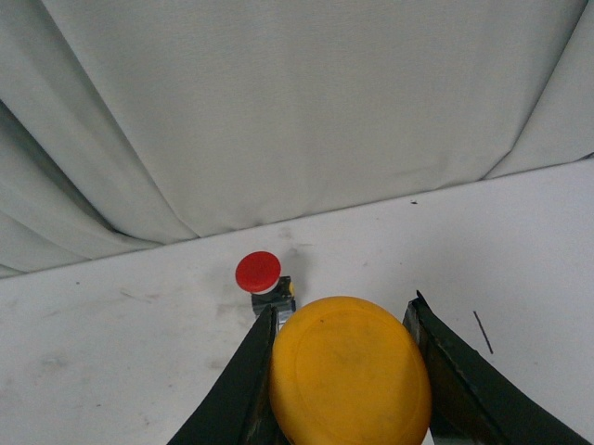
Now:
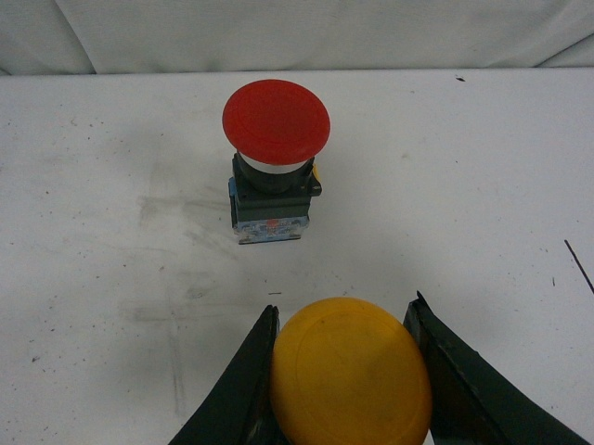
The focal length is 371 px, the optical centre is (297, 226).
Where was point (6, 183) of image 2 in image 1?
[160, 301]
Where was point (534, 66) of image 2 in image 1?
[478, 180]
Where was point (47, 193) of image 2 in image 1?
[176, 305]
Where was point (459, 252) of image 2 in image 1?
hidden
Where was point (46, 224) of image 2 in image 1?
[175, 321]
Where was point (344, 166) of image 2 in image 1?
[327, 275]
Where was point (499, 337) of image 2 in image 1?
hidden
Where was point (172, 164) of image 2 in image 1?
[233, 284]
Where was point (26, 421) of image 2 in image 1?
[166, 413]
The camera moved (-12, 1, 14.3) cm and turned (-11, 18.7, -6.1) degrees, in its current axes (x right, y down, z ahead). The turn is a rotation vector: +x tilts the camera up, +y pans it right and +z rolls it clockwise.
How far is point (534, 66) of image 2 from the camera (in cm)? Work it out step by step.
In image 1: (478, 180)
Lens distortion: small
Corrected for the turn = (478, 180) rotated by (11, -18.7, 6.1) degrees = (355, 125)
Disparity in x = 355 - 534 = -179 px
Pixels from centre = 355 - 297 = 58 px
Depth = (focal length · move right - pixels from centre · move ahead) / disparity = (371 · (-12) - 58 · 14.3) / (-179) = (-4452 - 829.4) / (-179) = -5281.4 / (-179) = 29.5 cm
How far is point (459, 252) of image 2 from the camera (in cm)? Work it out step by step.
In image 1: hidden, so can't triangulate
Depth ≈ 20.2 cm
